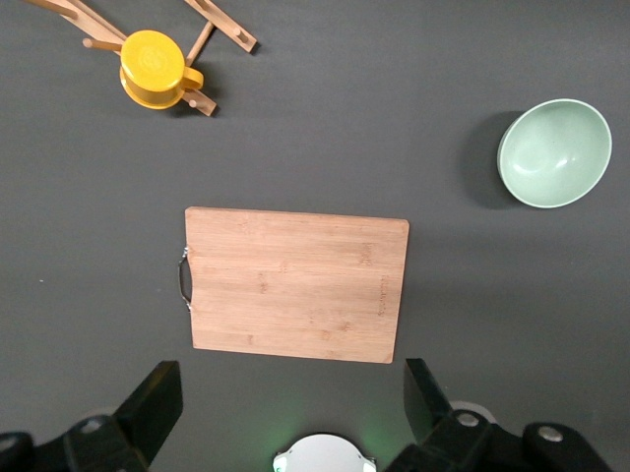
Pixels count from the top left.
The straight-line distance between the gripper tips and the wooden cutting board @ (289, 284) is 42.7 cm.
